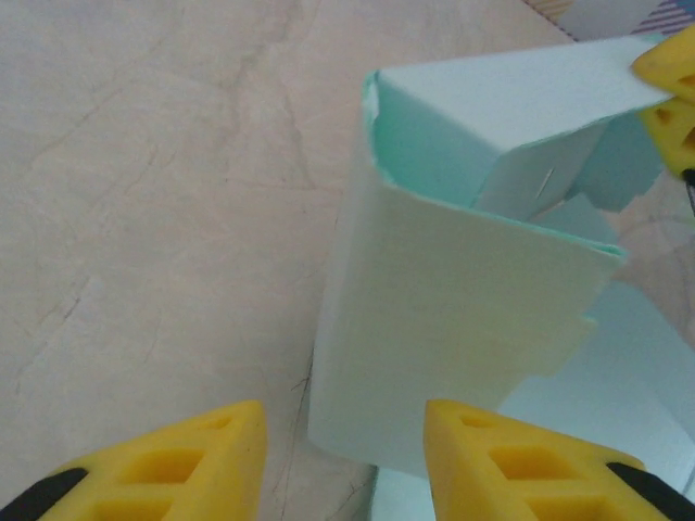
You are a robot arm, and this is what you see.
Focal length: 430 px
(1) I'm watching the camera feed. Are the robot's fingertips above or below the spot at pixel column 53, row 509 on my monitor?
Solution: above
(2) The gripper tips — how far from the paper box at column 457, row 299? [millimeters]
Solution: 37 mm
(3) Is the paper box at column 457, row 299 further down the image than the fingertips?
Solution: no
